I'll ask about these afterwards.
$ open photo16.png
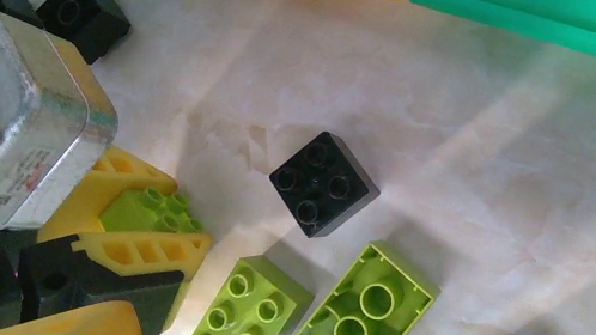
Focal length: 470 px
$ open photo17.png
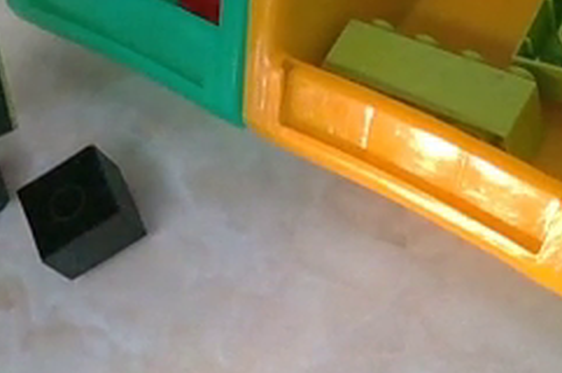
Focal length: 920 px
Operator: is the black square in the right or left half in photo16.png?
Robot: left
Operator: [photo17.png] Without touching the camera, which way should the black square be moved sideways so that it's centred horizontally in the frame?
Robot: right
